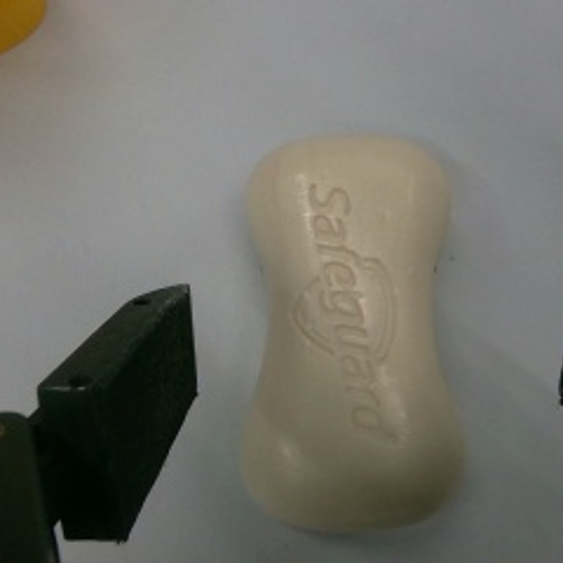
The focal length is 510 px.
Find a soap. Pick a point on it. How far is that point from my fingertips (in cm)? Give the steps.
Where the fingertips would meet: pixel (375, 310), depth ~ 11.2 cm
Soap: pixel (355, 439), depth ~ 10.4 cm
Ahead = object depth - fingertip depth = 10.4 - 11.2 = -0.8 cm
Right of the fingertips ~ -0.5 cm
Down from the fingertips ~ 2.6 cm
Straight-line distance = sqrt(ahead**2 + right**2 + down**2) = sqrt((-0.8)**2 + (-0.5)**2 + 2.6**2) = 2.8 cm
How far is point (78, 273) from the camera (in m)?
0.143
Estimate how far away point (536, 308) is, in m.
0.140
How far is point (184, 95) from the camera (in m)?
0.155
